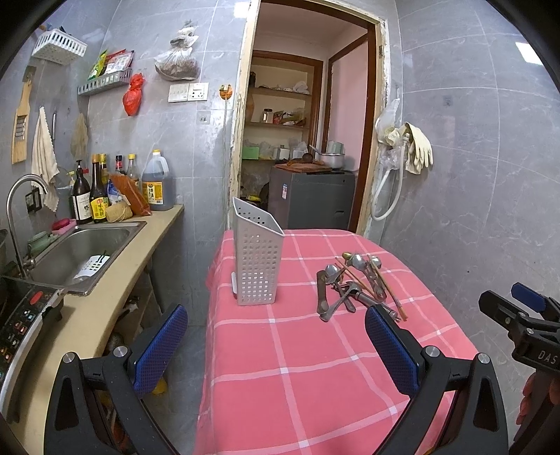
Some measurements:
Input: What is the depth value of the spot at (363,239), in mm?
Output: 657 mm.
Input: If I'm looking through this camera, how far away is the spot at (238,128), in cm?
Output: 80.9 cm.
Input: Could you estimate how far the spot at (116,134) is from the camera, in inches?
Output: 26.4 in.
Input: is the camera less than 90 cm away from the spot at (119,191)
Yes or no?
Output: Yes.
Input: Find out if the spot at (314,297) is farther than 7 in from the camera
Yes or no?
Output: Yes.
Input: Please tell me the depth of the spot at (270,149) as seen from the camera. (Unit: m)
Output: 2.062 m.
